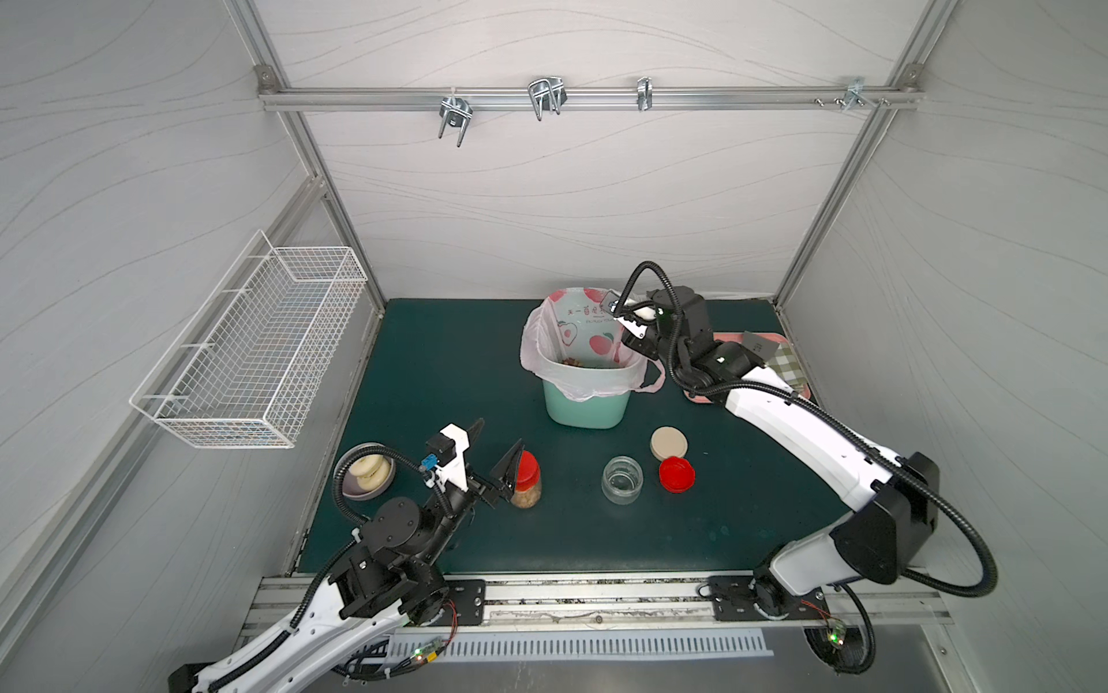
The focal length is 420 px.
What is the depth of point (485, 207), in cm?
104.9
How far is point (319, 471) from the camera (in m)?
0.96
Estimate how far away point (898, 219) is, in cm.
87.3
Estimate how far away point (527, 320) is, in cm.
90.8
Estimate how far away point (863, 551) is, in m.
0.46
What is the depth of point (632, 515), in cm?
85.8
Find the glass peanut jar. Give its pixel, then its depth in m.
(622, 477), 0.904 m
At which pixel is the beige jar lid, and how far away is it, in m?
(667, 441), 0.942 m
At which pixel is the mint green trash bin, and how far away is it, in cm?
(608, 410), 93.3 cm
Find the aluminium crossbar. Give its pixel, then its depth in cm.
(812, 98), 81.3 cm
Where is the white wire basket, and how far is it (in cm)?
(258, 361), 70.2 cm
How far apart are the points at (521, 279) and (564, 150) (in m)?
0.39
